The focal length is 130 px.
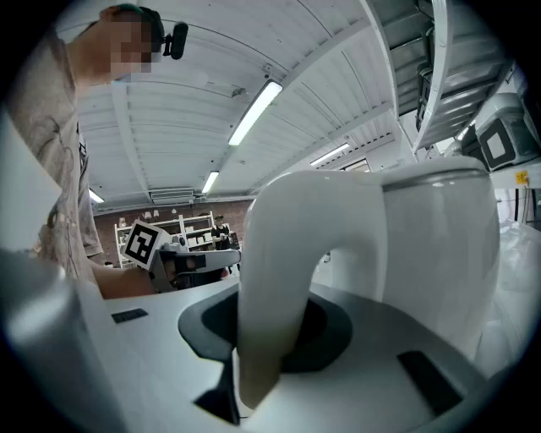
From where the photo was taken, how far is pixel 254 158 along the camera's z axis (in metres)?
3.203

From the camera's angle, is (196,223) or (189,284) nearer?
(189,284)

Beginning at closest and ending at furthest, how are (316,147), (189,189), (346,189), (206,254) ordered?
(346,189), (206,254), (316,147), (189,189)

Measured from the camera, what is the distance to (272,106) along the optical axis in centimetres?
166.0

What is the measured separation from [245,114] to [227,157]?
132.8 centimetres

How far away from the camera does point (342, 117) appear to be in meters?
2.142

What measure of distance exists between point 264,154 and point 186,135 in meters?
1.872

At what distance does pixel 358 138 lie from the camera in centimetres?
301.3

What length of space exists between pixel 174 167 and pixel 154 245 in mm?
3313

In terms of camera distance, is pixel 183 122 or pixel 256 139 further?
pixel 256 139

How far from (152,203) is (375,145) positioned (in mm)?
7266

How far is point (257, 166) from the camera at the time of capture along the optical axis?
365.8cm

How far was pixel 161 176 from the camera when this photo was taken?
257.1 cm

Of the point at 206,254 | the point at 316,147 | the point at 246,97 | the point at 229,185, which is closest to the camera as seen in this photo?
the point at 206,254

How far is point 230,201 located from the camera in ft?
16.370

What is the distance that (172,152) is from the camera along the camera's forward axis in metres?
2.018

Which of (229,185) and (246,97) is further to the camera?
(229,185)

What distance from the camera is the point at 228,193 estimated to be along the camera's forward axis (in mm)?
4976

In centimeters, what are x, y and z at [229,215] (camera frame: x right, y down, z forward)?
(-159.9, 6.0, 483.8)

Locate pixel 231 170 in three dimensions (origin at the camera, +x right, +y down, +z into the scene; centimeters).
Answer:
(-113.1, -125.0, 348.0)

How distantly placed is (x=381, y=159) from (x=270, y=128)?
3634mm

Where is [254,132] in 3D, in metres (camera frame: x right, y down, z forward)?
(-0.305, -1.600, 2.244)

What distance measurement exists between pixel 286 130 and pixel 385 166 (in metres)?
3.346
